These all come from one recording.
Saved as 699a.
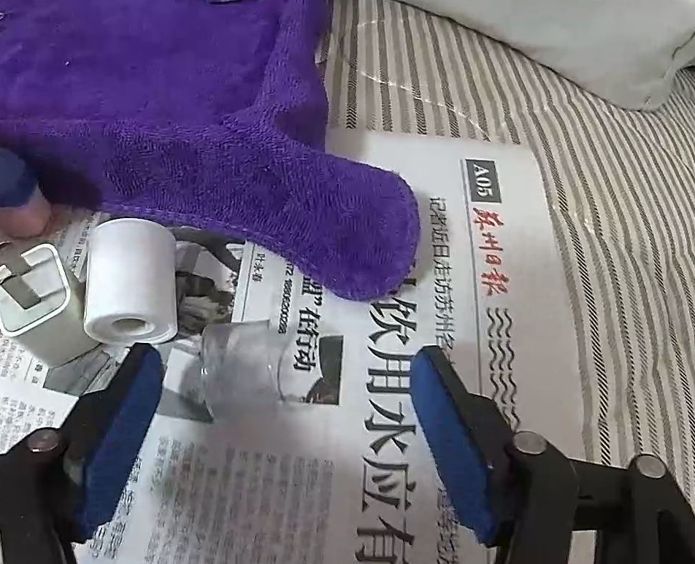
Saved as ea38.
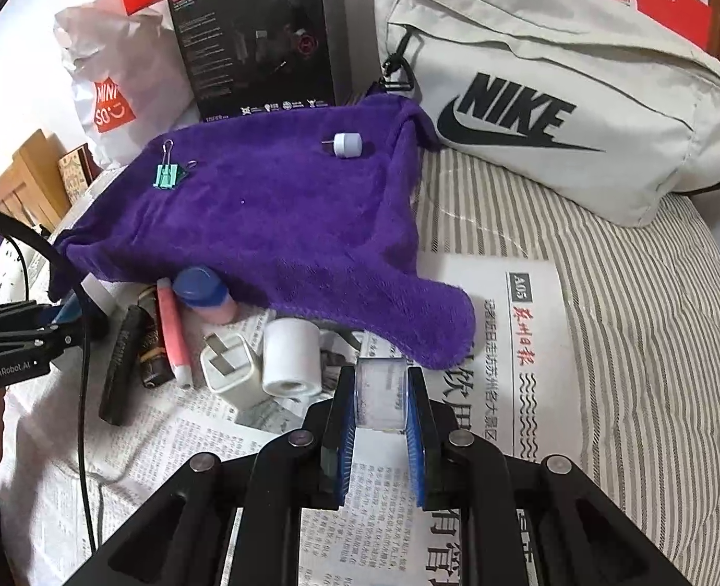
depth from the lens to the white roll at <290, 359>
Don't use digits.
Fourteen centimetres
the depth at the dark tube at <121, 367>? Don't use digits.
Fifteen centimetres
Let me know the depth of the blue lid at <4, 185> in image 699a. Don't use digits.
Twelve centimetres
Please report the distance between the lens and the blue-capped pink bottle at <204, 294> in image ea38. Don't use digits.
Sixteen centimetres
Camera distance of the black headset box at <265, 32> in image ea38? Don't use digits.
Twenty-seven centimetres
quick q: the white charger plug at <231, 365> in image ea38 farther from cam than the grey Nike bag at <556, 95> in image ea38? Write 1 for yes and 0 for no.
0
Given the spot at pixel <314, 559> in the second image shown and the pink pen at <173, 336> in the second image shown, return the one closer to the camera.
The spot at pixel <314, 559> in the second image shown
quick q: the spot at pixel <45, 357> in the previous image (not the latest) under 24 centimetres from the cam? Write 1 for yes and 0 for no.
1
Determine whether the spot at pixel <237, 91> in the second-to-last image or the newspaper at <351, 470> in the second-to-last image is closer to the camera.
The newspaper at <351, 470> in the second-to-last image
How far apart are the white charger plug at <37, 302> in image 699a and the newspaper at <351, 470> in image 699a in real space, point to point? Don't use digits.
Ten centimetres
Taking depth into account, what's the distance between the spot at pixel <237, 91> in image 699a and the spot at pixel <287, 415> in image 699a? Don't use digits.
Fourteen centimetres
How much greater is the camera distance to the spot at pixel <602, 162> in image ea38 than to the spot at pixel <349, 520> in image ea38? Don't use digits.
Six centimetres
